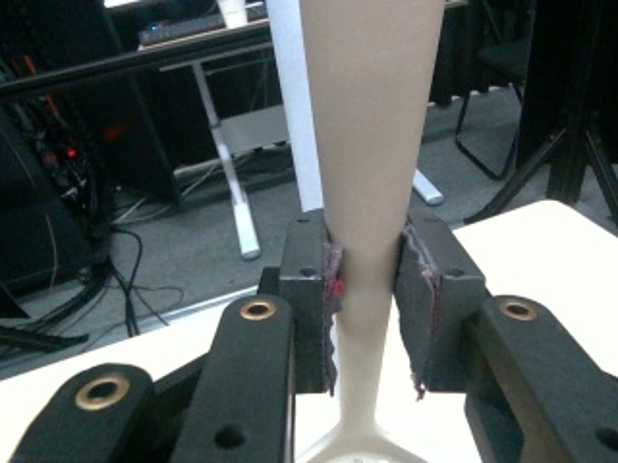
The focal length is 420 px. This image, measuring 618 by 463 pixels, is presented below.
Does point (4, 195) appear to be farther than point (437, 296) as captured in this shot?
Yes

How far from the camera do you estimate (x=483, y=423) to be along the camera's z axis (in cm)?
7.1

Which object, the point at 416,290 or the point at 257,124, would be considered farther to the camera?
the point at 257,124

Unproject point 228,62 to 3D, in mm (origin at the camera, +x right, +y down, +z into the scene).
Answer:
(-351, -744, 1855)

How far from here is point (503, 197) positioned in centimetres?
150.4

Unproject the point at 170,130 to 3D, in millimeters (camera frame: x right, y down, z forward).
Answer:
(-689, -508, 2124)

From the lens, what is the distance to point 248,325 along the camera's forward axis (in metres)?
0.07

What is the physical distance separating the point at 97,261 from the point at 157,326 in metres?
0.42

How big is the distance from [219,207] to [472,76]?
5.494 ft

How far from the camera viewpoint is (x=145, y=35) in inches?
50.16

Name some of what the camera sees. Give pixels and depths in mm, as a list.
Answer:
- post (369,145): 75 mm
- tripod leg (593,163): 1360 mm

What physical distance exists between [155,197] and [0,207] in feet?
2.20

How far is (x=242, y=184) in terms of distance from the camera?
2.06 meters

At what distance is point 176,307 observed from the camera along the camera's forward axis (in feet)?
4.74

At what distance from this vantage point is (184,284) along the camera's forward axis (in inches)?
60.49

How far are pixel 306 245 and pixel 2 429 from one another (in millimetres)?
514

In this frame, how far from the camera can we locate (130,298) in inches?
59.73

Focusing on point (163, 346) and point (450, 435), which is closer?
point (450, 435)
